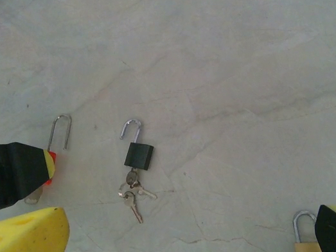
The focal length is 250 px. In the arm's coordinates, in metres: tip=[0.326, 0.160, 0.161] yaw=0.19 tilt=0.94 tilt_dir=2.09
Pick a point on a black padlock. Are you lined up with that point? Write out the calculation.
Black padlock: at (139, 155)
Where the gripper would land if it went straight down: (261, 226)
Offset right in the picture ≈ -0.124 m
Offset up in the picture ≈ 0.077 m
Picture right, in the arm's axes = (cos(yaw), sin(yaw)) = (cos(0.19), sin(0.19)) = (0.982, 0.189)
Picture up, in the arm's axes = (-sin(yaw), cos(yaw)) = (-0.189, 0.982)
Move = offset right * picture right + offset up * picture up = -0.124 * (0.982, 0.189) + 0.077 * (-0.189, 0.982) = (-0.136, 0.052) m
New position = tip + move = (0.326, 0.160) + (-0.136, 0.052) = (0.190, 0.212) m
Distance to move = sqrt((-0.136)^2 + 0.052^2) = 0.146 m
Lined up (within 0.02 m)? 0.146 >= 0.02, so no
